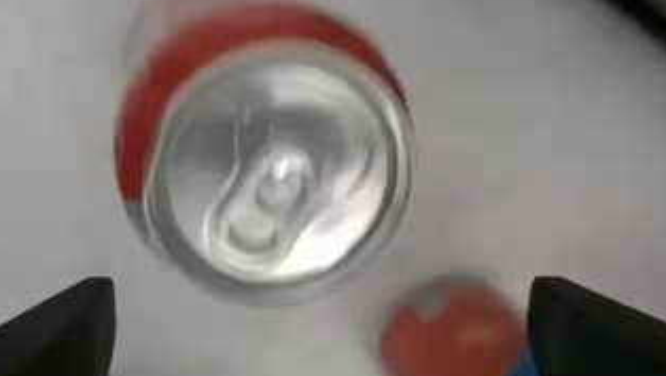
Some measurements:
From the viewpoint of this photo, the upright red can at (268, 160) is 0.129 m away.
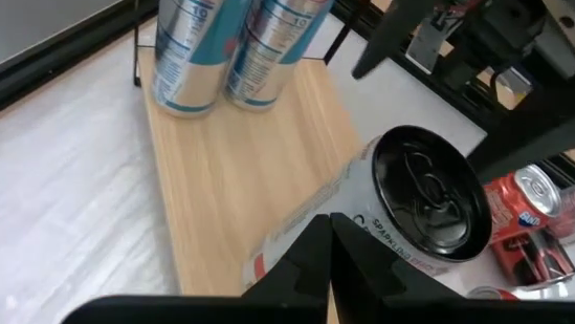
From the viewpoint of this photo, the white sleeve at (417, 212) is 0.113 m away.
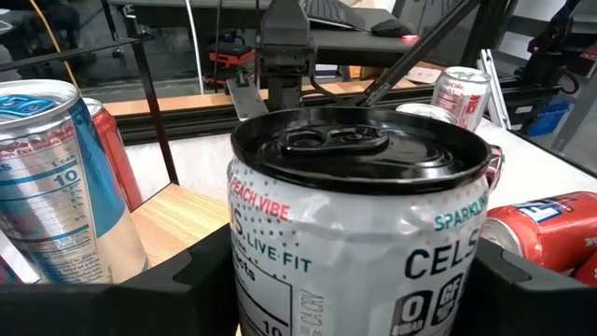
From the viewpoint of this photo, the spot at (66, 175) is 0.134 m away.
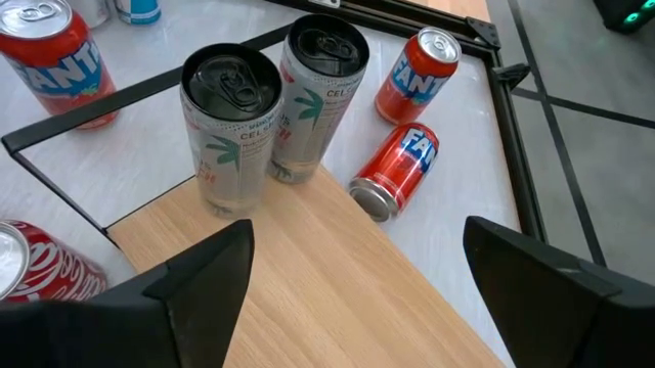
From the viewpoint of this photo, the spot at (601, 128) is 1.967 m away.
